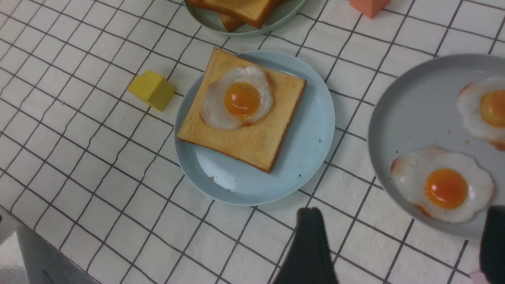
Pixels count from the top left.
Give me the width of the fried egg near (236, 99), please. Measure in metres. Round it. Close to 0.09 m.
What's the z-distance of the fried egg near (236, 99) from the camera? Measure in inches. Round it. The fried egg near (236, 99) sits about 16 in away.
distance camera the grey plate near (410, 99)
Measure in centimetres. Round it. The camera is 39 cm from the grey plate near (410, 99).
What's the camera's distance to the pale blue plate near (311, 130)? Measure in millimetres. Looks like 406 mm.
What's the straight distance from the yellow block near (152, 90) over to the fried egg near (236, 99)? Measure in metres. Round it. Roughly 0.11 m in a straight line.
